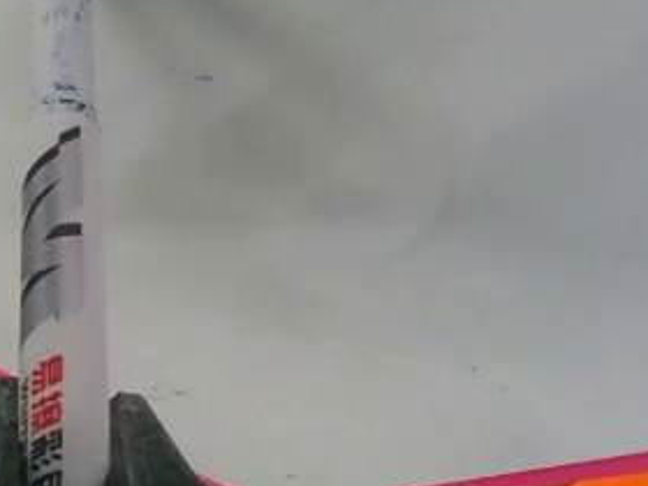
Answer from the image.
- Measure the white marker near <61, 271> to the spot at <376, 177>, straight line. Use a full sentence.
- Measured in 3D, the distance from the white marker near <61, 271> to the spot at <376, 177> is 7.2 centimeters.
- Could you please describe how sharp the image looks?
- Soft and slightly blurry
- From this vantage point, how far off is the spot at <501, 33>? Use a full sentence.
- Measured from the camera, the spot at <501, 33> is 13.8 centimeters away.
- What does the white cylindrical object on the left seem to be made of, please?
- It seems to be made of plastic.
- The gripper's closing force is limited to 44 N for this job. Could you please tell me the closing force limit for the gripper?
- 44 N
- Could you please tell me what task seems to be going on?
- Gripping or handling a pen-like object
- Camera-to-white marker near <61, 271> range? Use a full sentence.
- Seen from the camera, the white marker near <61, 271> lies at a depth of 11.1 centimeters.
